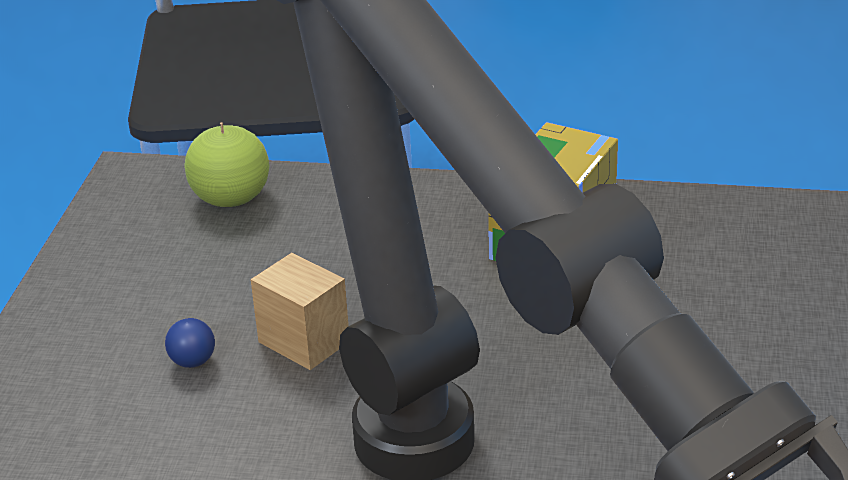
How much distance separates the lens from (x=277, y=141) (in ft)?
10.29

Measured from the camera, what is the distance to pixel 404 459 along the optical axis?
43.50 inches

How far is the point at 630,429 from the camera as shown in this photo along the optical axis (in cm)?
116.1

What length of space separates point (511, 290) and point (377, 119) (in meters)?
0.16

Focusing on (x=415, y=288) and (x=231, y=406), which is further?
(x=231, y=406)

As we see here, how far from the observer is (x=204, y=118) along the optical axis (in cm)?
230.1

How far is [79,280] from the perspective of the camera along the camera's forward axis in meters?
1.35

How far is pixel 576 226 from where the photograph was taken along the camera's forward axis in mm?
902

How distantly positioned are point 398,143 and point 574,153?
34.9 centimetres

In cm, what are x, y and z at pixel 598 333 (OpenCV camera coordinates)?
(10.2, 5.4, 89.5)

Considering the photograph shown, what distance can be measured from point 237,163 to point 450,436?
15.65 inches

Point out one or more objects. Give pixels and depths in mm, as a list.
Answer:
- ball (190, 342): 1216 mm

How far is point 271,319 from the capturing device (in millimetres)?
1236

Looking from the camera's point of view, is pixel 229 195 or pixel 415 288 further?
pixel 229 195

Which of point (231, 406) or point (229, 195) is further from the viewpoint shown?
point (229, 195)

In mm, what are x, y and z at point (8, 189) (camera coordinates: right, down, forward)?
(-817, -99, 3025)

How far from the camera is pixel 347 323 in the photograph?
1250 mm

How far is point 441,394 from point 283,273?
19.5 cm
